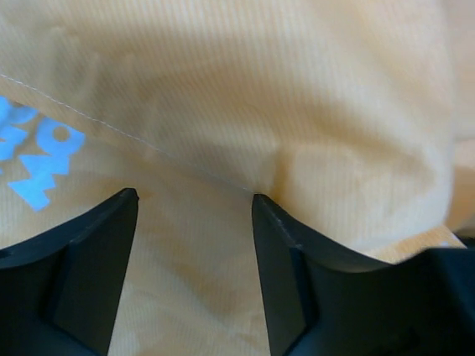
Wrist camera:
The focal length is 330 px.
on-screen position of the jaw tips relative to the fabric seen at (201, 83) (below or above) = below
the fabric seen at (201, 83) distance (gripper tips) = 6 centimeters
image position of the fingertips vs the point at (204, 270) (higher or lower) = higher
